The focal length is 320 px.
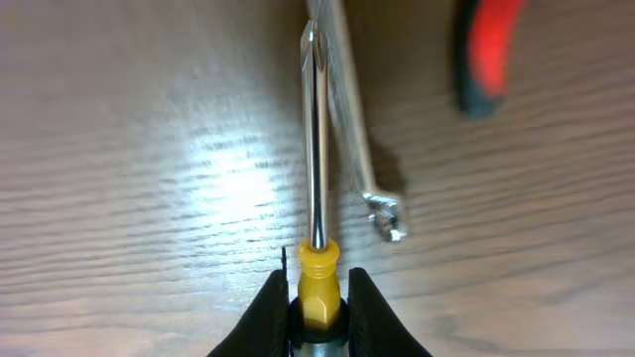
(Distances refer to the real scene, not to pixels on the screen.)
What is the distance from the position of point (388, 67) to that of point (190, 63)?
0.202 feet

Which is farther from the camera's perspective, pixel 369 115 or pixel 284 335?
pixel 369 115

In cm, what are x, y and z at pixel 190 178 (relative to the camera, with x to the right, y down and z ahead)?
(-4.6, 0.0, 11.9)

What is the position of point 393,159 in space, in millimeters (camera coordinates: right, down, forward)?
(28, -6, 115)

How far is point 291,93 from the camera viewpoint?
0.10m

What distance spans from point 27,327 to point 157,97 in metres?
0.15

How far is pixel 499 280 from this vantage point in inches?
5.67

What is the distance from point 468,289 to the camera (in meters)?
0.15

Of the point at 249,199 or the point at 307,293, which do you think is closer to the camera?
the point at 307,293

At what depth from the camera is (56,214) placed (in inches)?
5.01

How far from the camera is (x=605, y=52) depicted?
0.10 m

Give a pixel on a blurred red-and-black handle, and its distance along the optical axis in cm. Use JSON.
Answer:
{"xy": [488, 55], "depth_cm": 8.6}

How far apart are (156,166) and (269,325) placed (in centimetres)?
8.0

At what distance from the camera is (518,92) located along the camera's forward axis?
103mm

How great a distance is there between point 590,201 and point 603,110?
0.04 m

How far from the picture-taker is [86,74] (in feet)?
0.33

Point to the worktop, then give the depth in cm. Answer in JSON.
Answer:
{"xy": [118, 198], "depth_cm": 12.4}

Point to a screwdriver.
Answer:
(317,149)

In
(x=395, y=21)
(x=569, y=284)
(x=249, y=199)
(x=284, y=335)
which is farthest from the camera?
(x=569, y=284)

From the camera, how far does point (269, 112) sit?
4.22 inches
